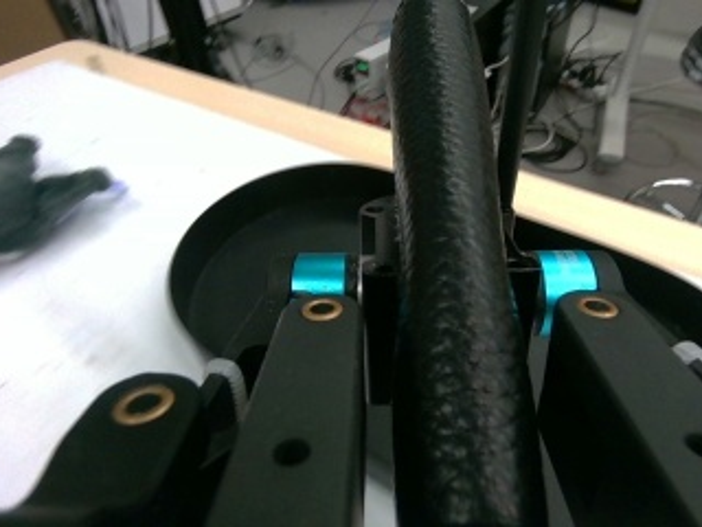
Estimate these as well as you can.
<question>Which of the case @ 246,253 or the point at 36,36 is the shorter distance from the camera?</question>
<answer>case @ 246,253</answer>
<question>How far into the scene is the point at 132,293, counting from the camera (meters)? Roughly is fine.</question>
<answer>0.29</answer>
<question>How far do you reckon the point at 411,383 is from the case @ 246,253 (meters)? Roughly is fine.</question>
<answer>0.24</answer>
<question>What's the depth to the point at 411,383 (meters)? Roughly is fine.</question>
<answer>0.07</answer>
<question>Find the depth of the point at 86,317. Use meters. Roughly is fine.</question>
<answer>0.28</answer>
